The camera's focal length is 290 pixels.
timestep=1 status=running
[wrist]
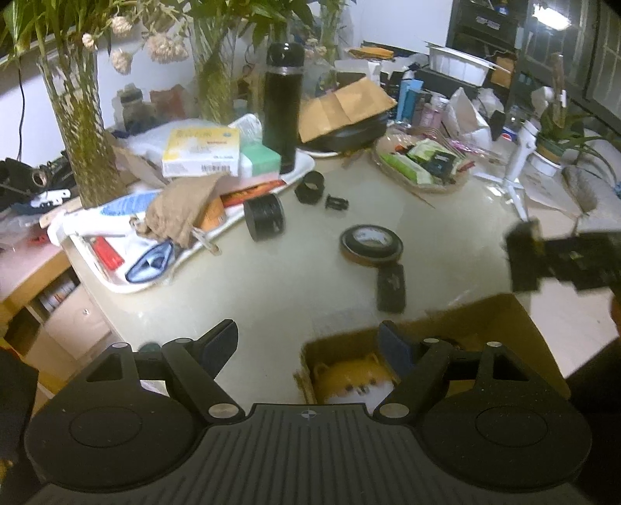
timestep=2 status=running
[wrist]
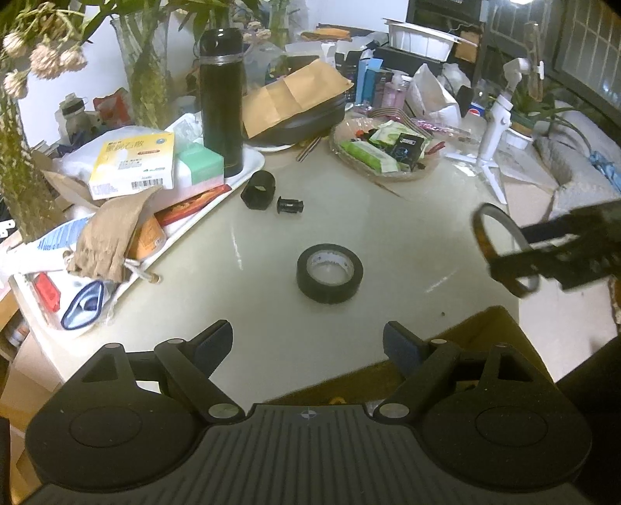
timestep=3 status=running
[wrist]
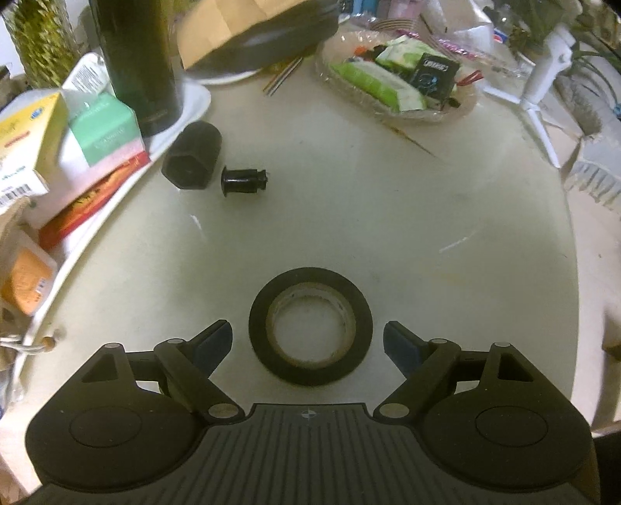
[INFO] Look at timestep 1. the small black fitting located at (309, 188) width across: 0.042 m
